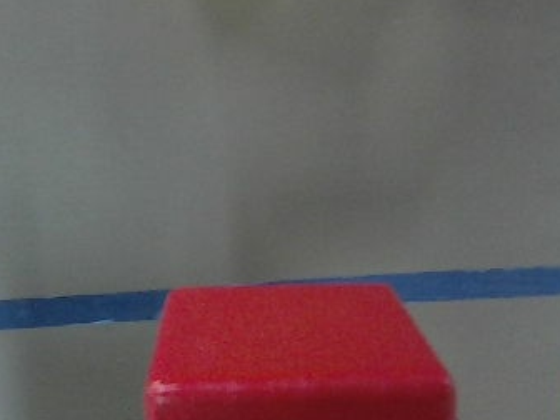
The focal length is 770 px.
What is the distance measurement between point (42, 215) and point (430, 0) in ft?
0.468

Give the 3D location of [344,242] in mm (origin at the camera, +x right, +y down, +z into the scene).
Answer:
(21, 11, 256)

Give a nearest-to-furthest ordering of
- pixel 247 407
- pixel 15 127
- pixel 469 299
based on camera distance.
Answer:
1. pixel 247 407
2. pixel 15 127
3. pixel 469 299

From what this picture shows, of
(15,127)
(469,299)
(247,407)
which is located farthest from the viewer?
(469,299)

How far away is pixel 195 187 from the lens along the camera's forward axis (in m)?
0.249

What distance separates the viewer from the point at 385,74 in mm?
250

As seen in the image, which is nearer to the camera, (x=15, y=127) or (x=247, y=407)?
(x=247, y=407)

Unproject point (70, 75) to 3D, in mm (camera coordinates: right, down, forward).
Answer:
(-67, -43, 241)

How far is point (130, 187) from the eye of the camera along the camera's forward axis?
0.247 m

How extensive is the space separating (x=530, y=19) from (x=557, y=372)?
0.386 feet

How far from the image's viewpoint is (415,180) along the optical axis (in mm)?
256

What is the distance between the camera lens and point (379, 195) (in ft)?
0.837

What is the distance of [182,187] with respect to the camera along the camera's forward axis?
0.249m

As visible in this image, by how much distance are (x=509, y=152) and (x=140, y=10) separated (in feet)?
0.419

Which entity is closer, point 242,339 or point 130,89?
point 242,339

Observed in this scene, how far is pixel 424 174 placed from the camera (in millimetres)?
256

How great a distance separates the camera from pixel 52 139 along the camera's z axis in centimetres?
24.3

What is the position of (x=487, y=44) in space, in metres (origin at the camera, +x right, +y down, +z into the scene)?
(0.067, -0.053, 0.252)

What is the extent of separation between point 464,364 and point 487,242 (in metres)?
0.042

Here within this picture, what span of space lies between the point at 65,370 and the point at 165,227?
2.29 inches

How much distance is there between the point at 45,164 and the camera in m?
0.244
